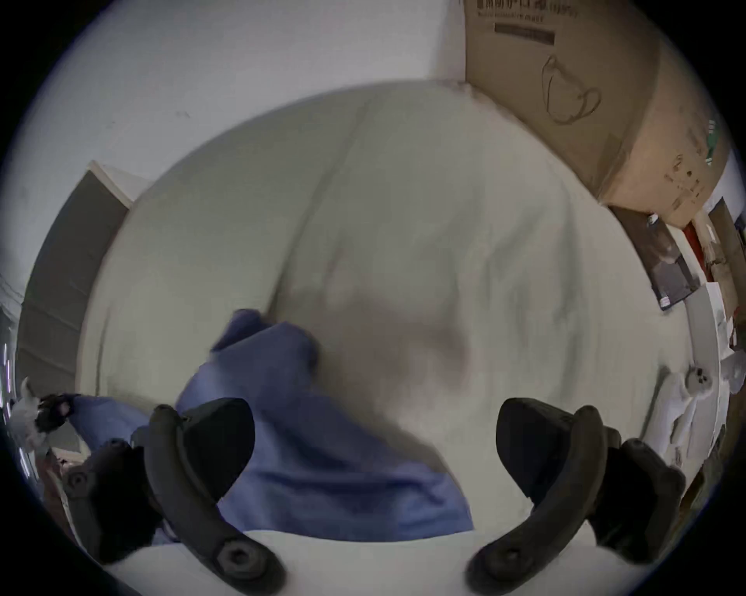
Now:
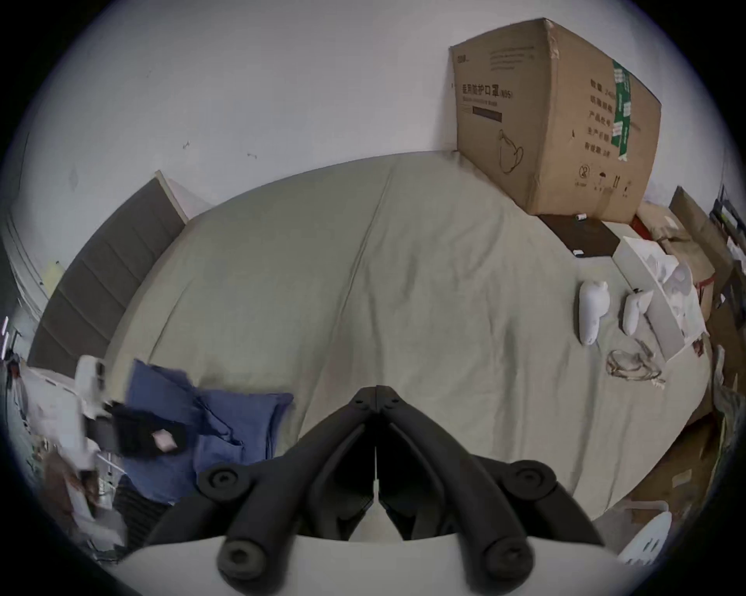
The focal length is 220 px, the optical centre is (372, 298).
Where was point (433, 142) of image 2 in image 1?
[430, 70]
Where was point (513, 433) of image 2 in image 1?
out of view
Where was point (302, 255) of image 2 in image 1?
[189, 295]
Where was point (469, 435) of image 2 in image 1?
out of view
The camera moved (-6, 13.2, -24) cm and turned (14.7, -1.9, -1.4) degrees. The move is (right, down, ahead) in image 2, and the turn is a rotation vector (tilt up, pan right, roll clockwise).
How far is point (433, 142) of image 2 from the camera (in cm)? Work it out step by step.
In image 1: (430, 70)
Lens distortion: too large to triangulate
Depth ≈ 79.9 cm
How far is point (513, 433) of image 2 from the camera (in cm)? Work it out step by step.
In image 1: out of view, so can't triangulate
Depth ≈ 18.5 cm
